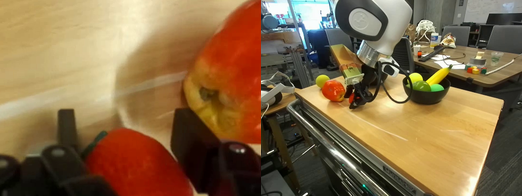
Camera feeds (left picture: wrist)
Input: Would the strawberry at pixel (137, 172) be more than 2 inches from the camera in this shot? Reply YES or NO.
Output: YES
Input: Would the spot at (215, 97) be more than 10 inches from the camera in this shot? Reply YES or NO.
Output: NO
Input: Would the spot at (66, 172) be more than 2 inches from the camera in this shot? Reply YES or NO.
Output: YES
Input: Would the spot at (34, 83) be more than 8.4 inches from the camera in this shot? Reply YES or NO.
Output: NO
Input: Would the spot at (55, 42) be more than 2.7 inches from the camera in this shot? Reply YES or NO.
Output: YES
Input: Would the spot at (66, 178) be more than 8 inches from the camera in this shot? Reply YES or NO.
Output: NO
